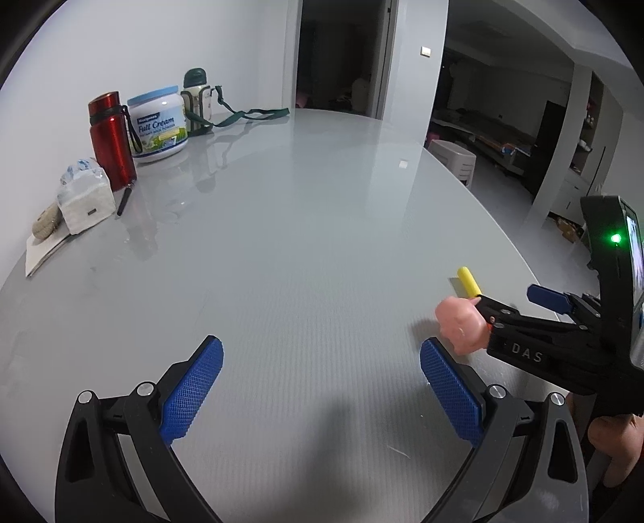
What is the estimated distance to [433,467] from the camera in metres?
0.10

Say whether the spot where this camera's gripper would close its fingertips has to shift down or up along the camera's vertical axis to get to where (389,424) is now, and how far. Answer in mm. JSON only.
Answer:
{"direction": "down", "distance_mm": 60}

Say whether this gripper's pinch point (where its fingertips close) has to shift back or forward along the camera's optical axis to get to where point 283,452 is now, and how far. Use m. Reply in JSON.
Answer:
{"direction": "back", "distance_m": 0.021}

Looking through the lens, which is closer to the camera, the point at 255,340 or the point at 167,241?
the point at 255,340

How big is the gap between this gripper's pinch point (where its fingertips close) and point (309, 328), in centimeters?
4.3

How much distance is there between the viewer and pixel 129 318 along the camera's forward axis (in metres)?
0.16

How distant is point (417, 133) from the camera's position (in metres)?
1.85

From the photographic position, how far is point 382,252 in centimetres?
23.9

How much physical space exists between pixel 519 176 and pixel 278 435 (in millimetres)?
4943

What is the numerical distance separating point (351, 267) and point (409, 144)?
21.20 inches

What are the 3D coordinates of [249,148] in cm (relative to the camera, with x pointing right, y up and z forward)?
(-14.8, 24.6, 44.4)

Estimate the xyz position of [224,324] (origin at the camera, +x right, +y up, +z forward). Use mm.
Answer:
(-71, -40, 167)

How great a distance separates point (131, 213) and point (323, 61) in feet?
17.01

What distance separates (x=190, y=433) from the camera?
10.8cm

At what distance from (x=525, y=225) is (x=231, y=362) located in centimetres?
294.8

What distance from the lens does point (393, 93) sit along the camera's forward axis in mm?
1606

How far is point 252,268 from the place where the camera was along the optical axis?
0.21 m

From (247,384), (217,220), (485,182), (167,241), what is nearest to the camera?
(247,384)

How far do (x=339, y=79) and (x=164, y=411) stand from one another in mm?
5301

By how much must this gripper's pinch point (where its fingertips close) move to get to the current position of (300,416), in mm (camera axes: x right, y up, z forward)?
(-13, -52, -4)

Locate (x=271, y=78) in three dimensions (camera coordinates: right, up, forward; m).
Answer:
(-0.409, 1.536, 1.520)

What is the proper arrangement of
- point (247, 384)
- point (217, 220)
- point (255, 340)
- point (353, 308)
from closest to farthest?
point (247, 384) < point (255, 340) < point (353, 308) < point (217, 220)

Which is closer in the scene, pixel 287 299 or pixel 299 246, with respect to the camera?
pixel 287 299

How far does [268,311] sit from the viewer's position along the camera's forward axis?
17.9cm

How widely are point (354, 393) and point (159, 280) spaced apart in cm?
18.7

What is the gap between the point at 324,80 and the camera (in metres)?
3.81

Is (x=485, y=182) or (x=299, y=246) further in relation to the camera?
(x=485, y=182)
